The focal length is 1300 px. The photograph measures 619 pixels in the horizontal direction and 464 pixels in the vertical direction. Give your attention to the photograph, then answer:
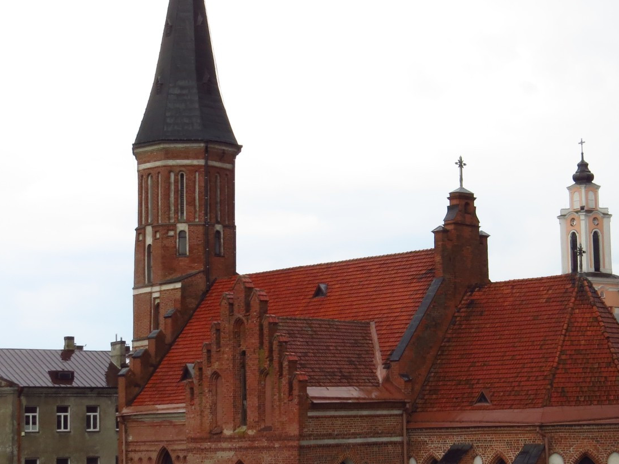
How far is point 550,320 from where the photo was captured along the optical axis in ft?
132

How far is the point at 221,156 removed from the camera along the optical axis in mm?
54704

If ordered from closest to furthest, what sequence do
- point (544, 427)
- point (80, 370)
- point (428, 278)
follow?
1. point (544, 427)
2. point (428, 278)
3. point (80, 370)

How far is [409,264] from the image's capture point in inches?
1791

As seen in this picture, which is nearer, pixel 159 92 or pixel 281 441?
pixel 281 441

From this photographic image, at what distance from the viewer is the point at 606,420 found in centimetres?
3648

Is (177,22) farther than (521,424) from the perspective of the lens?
Yes

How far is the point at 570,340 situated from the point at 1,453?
32.4 metres

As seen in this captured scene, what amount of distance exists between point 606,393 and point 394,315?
8.84 metres

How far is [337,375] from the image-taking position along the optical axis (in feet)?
134

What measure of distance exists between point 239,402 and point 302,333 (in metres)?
2.95

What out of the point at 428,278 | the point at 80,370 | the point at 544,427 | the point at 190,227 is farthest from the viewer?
the point at 80,370

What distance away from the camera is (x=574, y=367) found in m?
38.4

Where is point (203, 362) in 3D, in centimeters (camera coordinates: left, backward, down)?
(346, -4298, 427)

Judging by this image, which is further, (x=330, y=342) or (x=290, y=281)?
(x=290, y=281)

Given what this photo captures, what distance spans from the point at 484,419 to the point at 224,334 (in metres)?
8.98

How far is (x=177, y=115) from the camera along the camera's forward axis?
5456 cm

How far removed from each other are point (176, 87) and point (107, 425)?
1906cm

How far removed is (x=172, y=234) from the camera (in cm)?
5429

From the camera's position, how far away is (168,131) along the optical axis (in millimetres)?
54426

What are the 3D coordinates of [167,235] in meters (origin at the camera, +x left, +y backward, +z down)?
(5.85, -54.37, 0.13)

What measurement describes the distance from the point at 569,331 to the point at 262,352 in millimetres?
9560

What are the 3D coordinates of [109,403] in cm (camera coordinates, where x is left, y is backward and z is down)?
(987, -6530, 850)
